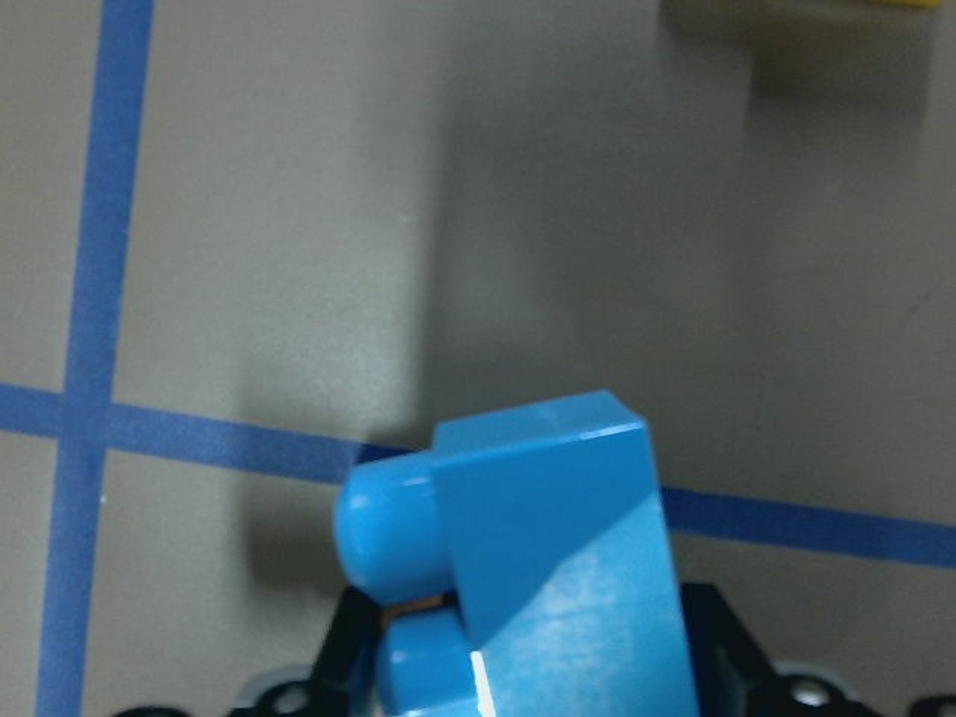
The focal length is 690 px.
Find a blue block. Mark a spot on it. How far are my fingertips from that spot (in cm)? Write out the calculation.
Where the fingertips would meet: at (535, 609), depth ≈ 16.0 cm
Blue block: at (529, 514), depth ≈ 12.3 cm
Ahead = object depth − fingertip depth = 12.3 − 16.0 = -3.7 cm
Right of the fingertips ≈ -0.4 cm
Down from the fingertips ≈ -3.0 cm
Distance = √(ahead² + right² + down²) = √((-3.7)² + (-0.4)² + (-3.0)²) = 4.8 cm
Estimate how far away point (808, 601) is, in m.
0.162
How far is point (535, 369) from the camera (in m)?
0.155
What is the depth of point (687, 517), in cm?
15.9
